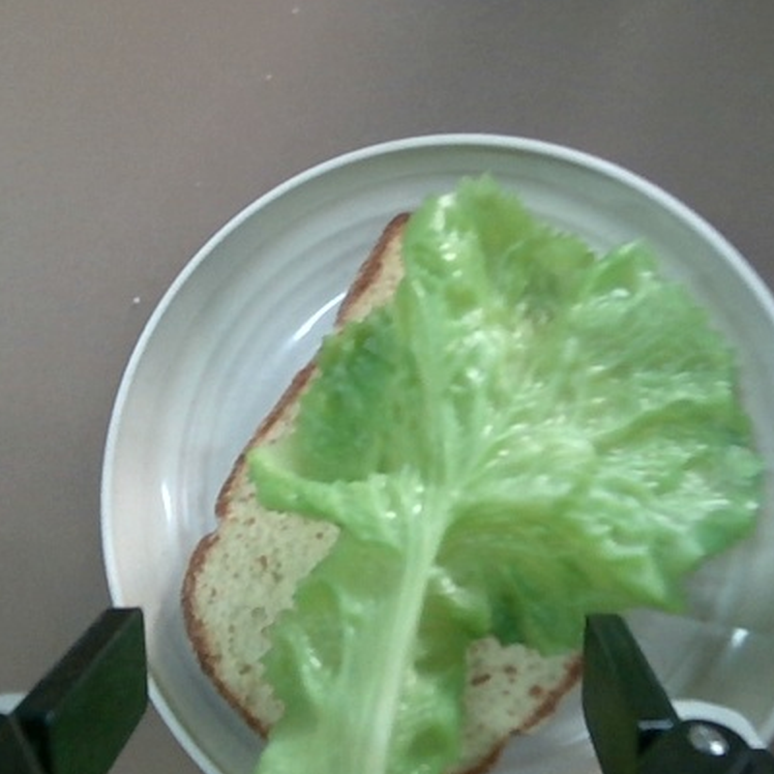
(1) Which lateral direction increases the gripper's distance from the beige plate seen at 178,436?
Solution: right
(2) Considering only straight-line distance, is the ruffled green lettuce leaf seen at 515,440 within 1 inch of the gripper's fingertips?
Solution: no
